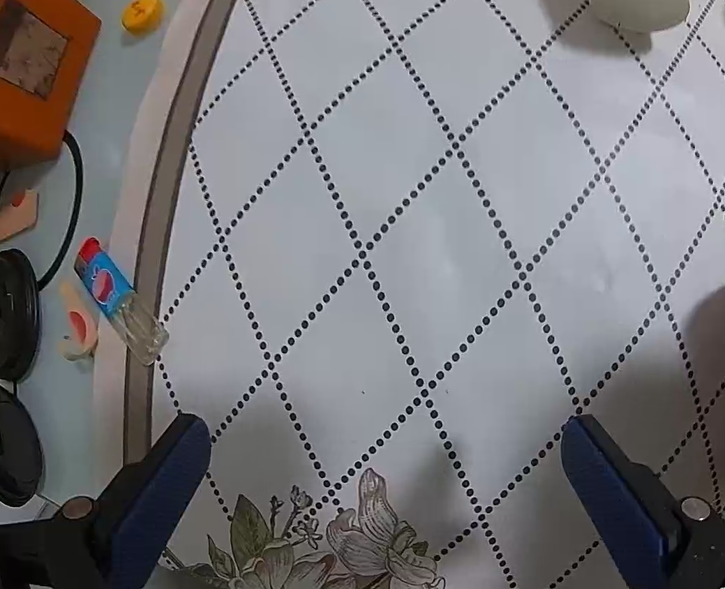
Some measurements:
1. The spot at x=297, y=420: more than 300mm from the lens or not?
no
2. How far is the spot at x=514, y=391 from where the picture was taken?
16.9cm
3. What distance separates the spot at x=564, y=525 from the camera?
16.0cm
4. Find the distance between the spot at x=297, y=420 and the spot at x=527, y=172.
15.0cm
